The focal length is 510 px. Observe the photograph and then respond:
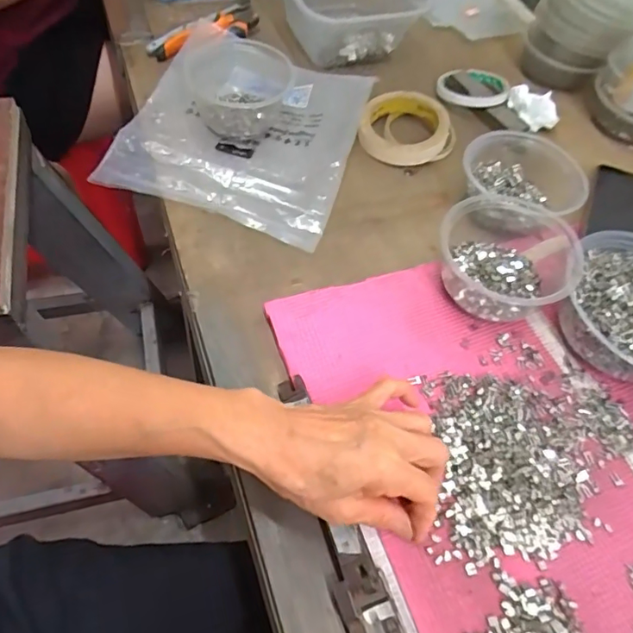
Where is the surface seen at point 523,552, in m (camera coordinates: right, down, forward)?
(0.140, 0.159, 0.367)

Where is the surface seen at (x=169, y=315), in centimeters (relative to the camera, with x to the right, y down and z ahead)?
(-34.1, -0.4, 117.4)

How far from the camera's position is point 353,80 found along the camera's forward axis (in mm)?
594

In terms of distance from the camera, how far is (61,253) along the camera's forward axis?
2.558 ft

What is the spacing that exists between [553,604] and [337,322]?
241 mm

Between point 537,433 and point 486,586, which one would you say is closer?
point 486,586

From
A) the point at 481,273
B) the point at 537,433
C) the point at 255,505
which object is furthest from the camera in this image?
the point at 481,273

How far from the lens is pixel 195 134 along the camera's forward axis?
0.540m

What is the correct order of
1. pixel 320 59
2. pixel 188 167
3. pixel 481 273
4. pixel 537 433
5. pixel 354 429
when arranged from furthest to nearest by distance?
pixel 320 59, pixel 188 167, pixel 481 273, pixel 537 433, pixel 354 429

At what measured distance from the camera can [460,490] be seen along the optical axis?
37.9cm

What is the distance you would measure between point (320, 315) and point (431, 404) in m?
0.115

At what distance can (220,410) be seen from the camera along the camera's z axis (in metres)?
0.328

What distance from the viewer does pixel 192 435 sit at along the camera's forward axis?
1.038 feet

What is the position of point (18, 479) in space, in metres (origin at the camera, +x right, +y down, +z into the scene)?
(-0.569, 0.309, 0.974)

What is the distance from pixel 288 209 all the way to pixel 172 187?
4.67 inches

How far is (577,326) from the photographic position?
0.428 meters

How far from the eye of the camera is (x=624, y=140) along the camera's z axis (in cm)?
62.6

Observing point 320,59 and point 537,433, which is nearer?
point 537,433

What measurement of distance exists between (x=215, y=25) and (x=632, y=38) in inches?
19.41

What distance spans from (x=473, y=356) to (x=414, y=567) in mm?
172

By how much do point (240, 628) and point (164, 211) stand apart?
42.2 centimetres

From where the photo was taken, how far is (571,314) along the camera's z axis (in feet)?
1.419
